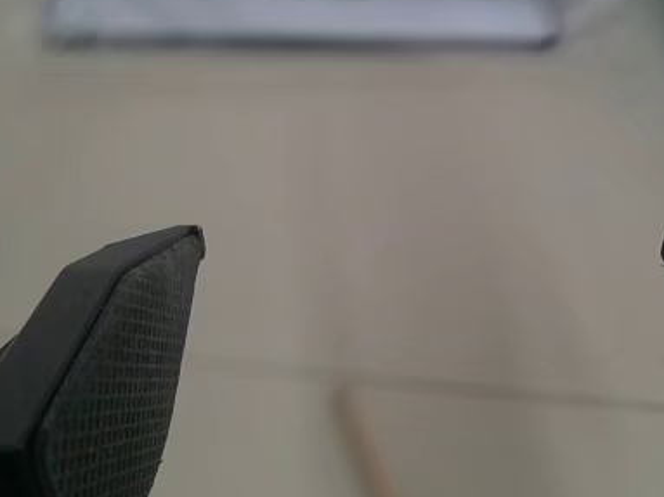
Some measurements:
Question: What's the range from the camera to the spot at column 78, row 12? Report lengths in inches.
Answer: Roughly 14.6 inches.

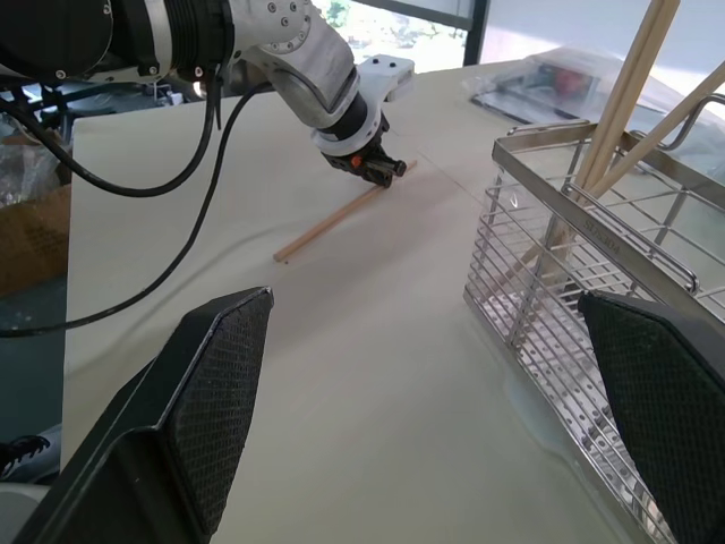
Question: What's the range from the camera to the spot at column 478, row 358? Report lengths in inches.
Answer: Roughly 12.5 inches.

